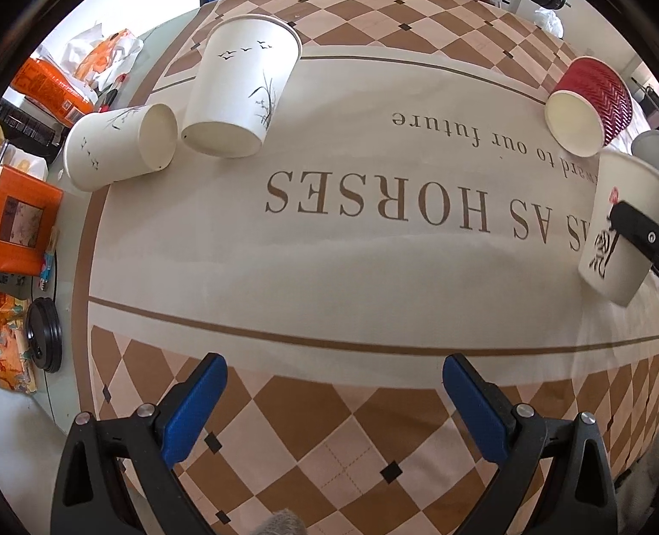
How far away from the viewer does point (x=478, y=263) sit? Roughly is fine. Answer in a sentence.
Seen from the camera, point (x=478, y=263) lies at a depth of 14 centimeters.
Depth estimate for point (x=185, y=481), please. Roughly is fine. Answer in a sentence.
The distance between the lens and point (x=185, y=481) is 13 centimeters.
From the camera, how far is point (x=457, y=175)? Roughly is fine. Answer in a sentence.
The camera sees point (x=457, y=175) at a depth of 15 centimeters.
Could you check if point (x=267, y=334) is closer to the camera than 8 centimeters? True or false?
false
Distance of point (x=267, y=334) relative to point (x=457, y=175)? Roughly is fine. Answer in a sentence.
Point (x=457, y=175) and point (x=267, y=334) are 16 centimeters apart.
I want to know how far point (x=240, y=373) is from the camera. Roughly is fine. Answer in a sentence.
In this image, the depth of point (x=240, y=373) is roughly 15 centimeters.
